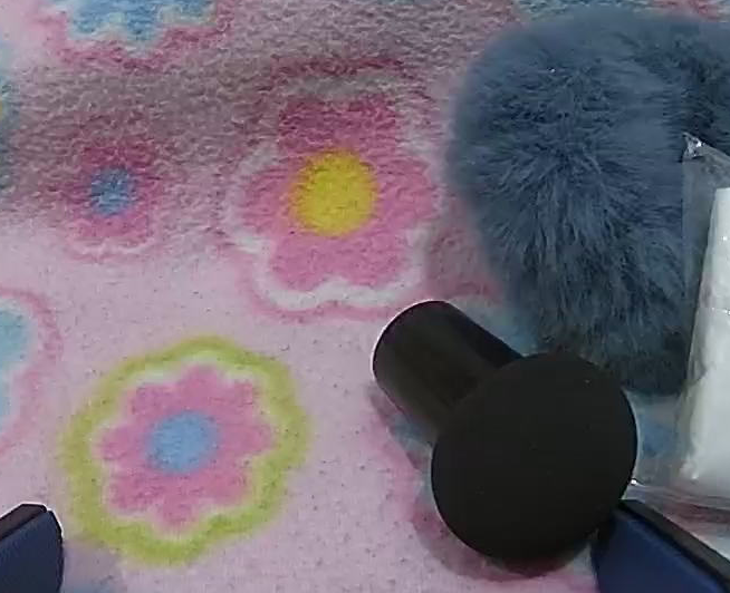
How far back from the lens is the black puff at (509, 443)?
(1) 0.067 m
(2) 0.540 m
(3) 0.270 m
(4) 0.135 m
(4)
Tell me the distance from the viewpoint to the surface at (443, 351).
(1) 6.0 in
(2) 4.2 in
(1)
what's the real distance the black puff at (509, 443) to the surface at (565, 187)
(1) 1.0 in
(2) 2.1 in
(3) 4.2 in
(2)
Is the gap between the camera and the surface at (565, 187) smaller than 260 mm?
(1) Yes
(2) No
(1)
